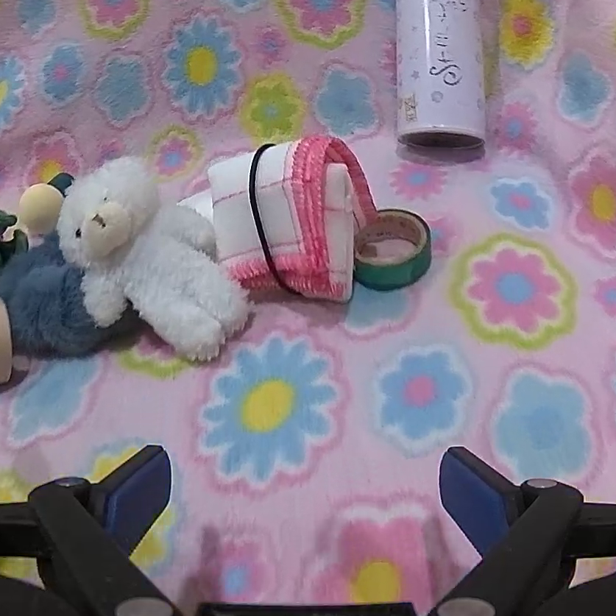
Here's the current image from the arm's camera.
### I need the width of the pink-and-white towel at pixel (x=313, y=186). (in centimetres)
approximately 8.5 cm

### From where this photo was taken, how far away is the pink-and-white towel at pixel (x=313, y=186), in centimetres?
approximately 23.6 cm

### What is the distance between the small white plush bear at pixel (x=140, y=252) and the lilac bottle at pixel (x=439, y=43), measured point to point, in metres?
approximately 0.241 m

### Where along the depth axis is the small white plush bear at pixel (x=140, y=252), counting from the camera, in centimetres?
approximately 25.8 cm

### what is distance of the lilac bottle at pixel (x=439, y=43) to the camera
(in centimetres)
approximately 33.1 cm

